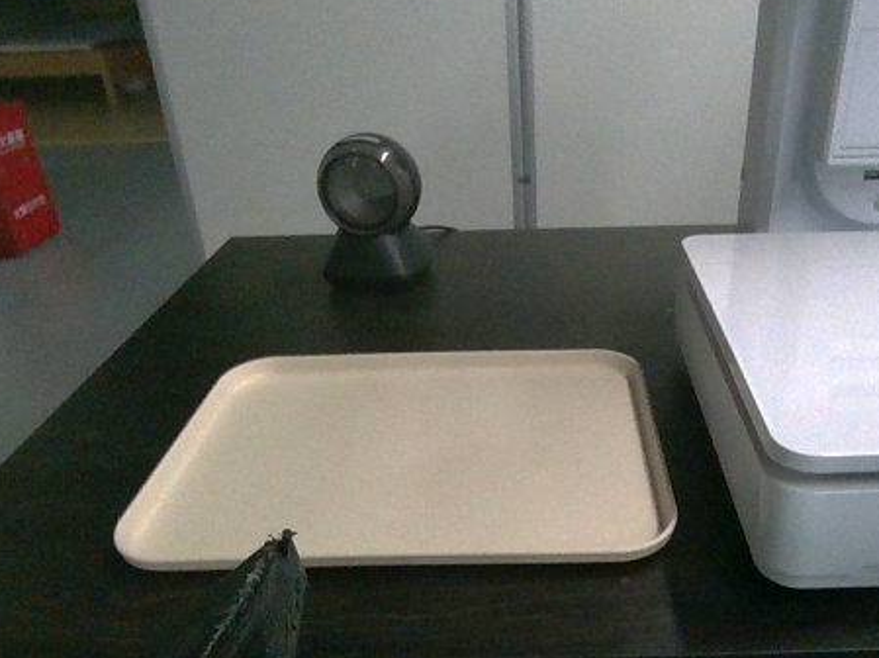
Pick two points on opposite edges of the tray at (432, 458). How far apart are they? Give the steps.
Physical size: about 30.5 cm
Endpoints: (160, 464), (661, 454)
Size in the image = sqrt((661 - 160)^2 + (464 - 454)^2) = 501 px
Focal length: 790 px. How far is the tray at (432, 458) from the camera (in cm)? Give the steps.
Distance = focal length * physical size / size in the image = 790 * 30.5 / 501 = 48.1 cm
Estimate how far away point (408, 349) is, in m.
0.621
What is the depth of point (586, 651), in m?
0.362
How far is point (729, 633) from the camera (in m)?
0.366
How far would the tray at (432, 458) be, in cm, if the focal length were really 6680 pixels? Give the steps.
Distance = focal length * physical size / size in the image = 6680 * 30.5 / 501 = 406.7 cm
